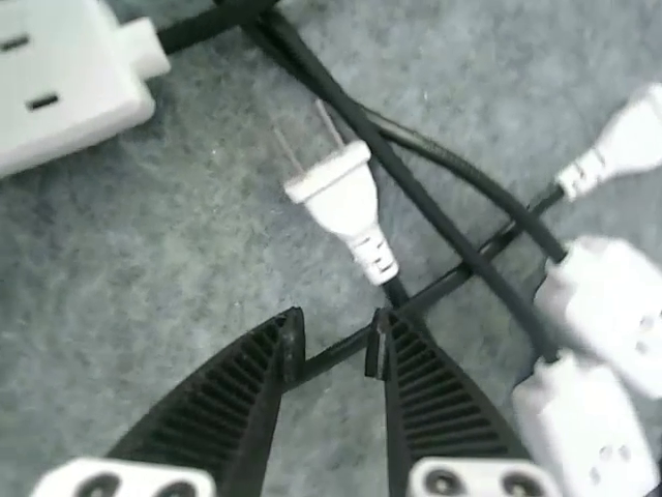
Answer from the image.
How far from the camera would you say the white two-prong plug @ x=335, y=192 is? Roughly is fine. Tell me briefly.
The z-distance from the camera to the white two-prong plug @ x=335, y=192 is 13 cm.
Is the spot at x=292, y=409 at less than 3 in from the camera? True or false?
False
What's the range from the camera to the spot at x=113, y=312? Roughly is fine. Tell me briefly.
The range from the camera to the spot at x=113, y=312 is 12 cm.
